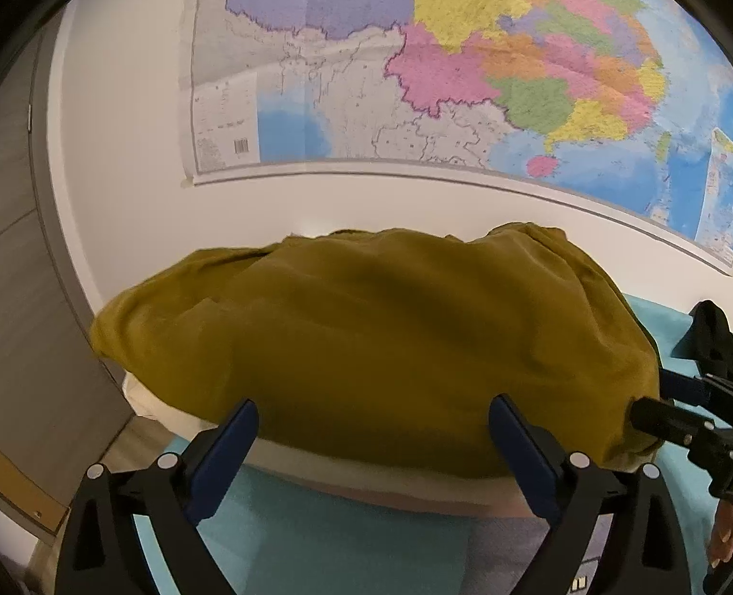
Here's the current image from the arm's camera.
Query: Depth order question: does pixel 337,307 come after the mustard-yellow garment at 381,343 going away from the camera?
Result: yep
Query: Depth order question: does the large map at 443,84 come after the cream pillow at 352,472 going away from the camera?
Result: yep
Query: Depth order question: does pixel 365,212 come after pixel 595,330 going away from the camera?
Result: yep
